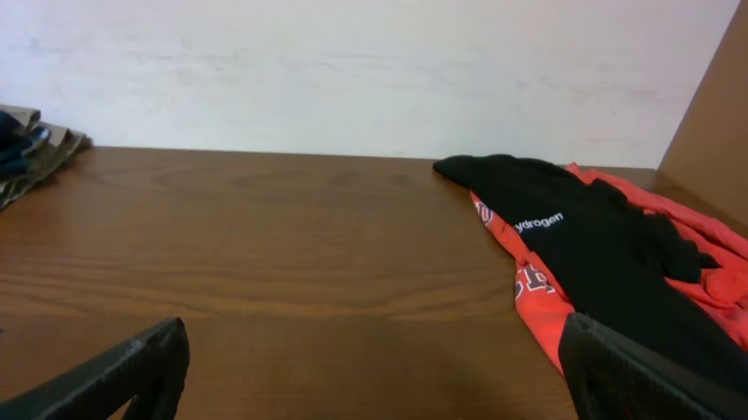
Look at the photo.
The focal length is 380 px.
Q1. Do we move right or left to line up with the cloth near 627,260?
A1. right

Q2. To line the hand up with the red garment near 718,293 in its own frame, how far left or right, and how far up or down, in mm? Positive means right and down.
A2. (321, 145)

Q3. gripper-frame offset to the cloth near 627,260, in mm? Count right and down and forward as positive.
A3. (248, 127, 241)

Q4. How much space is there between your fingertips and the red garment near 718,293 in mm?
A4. 413

